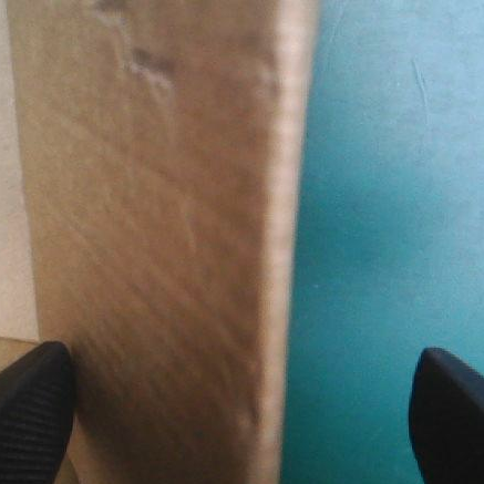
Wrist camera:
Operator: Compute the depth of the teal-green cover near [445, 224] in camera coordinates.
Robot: about 16.2 cm
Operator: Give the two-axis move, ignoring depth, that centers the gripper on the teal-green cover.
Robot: 6.0 cm to the right and 2.0 cm up
